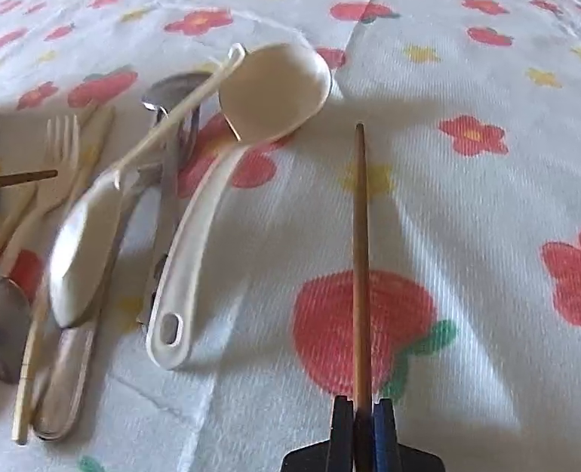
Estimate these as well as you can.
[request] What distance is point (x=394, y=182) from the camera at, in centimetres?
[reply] 19.6 centimetres
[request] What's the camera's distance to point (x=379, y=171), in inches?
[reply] 7.9 inches
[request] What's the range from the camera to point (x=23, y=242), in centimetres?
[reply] 19.3 centimetres
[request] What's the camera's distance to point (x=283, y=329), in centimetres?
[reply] 15.1 centimetres
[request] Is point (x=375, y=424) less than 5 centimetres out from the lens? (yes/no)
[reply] no
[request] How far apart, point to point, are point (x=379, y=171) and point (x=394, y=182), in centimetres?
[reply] 1.0 centimetres
